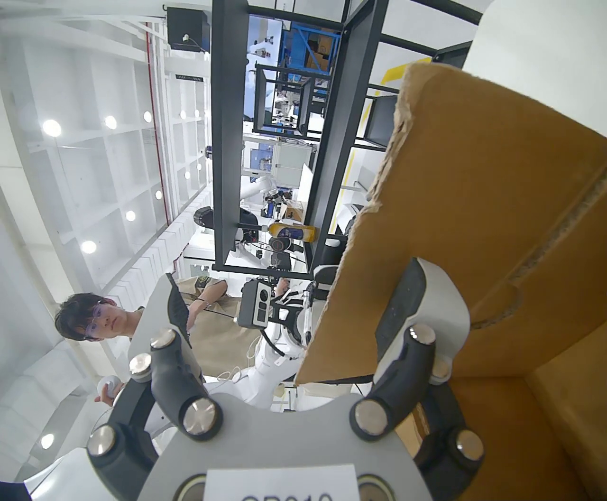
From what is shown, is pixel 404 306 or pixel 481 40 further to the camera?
pixel 481 40

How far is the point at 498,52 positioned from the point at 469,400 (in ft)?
1.58

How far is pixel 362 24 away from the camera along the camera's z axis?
538 mm

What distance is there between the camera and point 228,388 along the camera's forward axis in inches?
22.36

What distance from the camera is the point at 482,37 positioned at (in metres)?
0.33

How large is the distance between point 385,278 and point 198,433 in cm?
10.4

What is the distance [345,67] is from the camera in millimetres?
657

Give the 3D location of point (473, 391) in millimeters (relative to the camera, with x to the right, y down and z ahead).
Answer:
(176, 136, 215)

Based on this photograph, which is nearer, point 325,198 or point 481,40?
point 481,40

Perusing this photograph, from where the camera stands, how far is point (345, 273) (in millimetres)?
122

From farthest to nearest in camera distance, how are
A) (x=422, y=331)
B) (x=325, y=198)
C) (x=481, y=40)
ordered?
1. (x=325, y=198)
2. (x=481, y=40)
3. (x=422, y=331)

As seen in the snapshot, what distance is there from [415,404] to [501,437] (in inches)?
9.26

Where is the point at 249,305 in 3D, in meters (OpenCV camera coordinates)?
(-0.064, 0.076, 0.324)

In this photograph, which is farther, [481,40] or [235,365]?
[235,365]

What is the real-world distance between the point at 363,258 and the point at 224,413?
0.09 meters

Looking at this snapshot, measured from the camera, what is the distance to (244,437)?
0.184 feet

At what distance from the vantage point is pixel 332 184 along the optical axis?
0.65 m

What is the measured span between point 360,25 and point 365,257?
77.0 centimetres

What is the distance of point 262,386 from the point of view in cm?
55.1

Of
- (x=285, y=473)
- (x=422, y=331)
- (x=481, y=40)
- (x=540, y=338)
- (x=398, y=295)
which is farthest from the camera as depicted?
(x=481, y=40)

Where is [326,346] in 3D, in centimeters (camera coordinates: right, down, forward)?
(2.3, 6.6, 16.1)

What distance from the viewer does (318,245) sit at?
76.2cm

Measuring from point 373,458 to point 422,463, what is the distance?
0.03m
